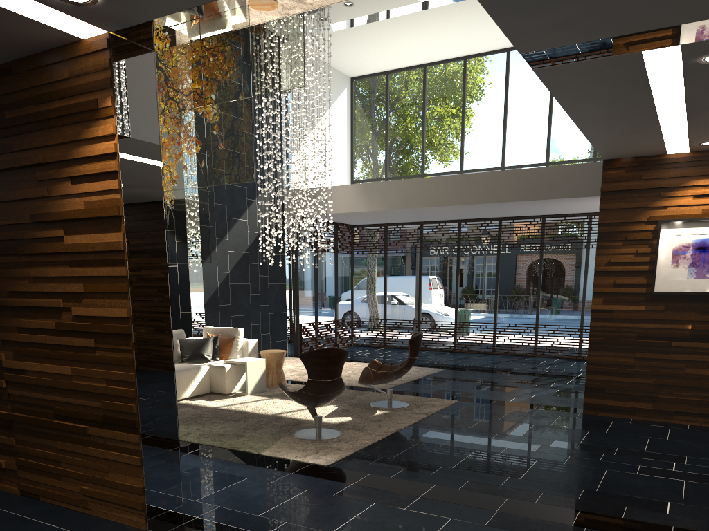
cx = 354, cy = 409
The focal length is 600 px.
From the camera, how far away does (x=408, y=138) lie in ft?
42.1

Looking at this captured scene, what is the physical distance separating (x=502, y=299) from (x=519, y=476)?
8.41 m

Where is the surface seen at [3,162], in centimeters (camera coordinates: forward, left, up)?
(370, 218, 153)

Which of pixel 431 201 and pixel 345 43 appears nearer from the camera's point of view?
pixel 431 201

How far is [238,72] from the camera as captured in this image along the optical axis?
166 inches

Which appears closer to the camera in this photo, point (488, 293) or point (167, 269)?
point (167, 269)

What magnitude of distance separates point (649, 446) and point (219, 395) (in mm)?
5229

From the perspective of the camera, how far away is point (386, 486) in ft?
14.8

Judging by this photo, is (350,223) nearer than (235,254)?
No

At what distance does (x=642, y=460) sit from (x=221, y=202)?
7.89 m

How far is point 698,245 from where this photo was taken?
240 inches

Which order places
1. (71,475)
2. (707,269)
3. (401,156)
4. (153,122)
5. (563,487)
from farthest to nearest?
(401,156)
(707,269)
(563,487)
(71,475)
(153,122)

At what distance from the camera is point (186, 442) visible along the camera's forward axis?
574 cm

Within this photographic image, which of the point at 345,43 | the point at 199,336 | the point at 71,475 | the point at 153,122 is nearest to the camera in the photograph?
the point at 153,122

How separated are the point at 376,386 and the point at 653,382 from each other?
3726 millimetres

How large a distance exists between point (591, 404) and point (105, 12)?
19.5ft

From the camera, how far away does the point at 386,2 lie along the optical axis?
964 centimetres

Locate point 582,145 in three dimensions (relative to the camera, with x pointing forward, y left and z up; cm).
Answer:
(1120, -428, 494)

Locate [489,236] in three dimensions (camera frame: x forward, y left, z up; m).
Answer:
(12.27, -2.77, 3.54)

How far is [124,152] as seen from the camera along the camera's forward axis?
3.29 metres

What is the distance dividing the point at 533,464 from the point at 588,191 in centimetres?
602

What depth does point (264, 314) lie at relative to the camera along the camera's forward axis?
11.4 m

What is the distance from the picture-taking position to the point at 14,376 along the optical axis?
4.07 meters
